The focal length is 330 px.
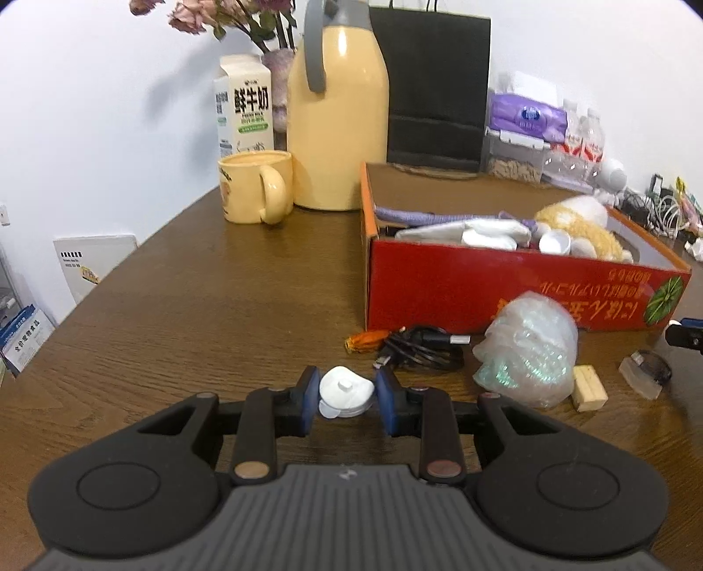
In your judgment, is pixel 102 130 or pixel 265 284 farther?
pixel 102 130

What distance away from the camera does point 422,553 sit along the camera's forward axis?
0.124 feet

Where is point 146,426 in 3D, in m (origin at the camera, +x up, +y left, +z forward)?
(-0.036, 0.055, 0.072)

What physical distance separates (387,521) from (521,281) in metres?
0.19

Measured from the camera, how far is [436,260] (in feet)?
0.61

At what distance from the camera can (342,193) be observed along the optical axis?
408mm

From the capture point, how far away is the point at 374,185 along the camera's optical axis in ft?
1.25

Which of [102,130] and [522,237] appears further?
[102,130]

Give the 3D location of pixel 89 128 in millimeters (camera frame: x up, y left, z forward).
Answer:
(440, 691, 582)

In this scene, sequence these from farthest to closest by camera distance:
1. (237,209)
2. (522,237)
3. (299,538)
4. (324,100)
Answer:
(237,209), (324,100), (522,237), (299,538)

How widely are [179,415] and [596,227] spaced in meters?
0.33

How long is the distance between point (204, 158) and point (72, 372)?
0.60m

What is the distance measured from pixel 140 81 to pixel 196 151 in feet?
0.82

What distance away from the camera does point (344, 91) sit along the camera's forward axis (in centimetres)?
33.8

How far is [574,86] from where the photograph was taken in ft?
1.53

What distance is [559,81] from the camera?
1.539ft

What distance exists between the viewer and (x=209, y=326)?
22.6 centimetres

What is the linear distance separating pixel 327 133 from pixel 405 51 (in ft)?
0.76

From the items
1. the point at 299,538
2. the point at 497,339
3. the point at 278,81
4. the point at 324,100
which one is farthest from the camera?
the point at 278,81

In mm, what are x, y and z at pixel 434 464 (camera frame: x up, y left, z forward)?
(-36, -18, 62)

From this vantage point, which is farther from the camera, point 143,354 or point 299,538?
point 143,354

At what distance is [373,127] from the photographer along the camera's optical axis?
0.38m

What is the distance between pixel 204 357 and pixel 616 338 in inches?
12.99
